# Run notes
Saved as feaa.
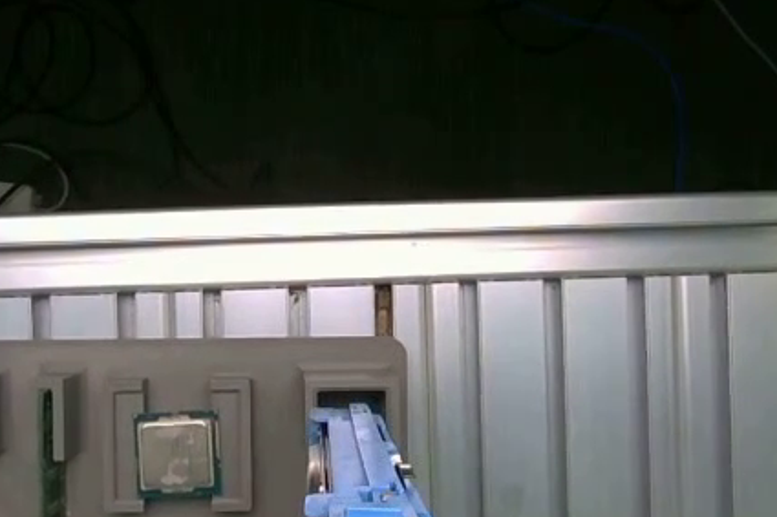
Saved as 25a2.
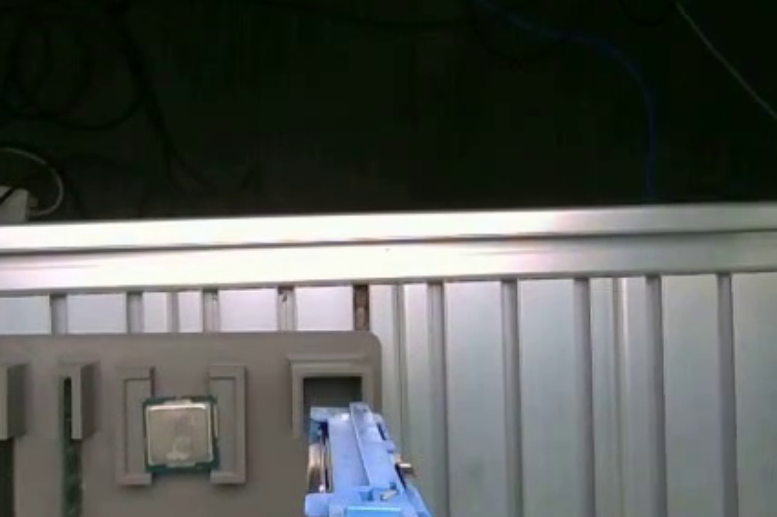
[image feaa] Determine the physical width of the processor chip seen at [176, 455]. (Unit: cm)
3.6 cm.
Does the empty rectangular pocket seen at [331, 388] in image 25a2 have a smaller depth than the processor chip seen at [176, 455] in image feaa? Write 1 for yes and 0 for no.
0
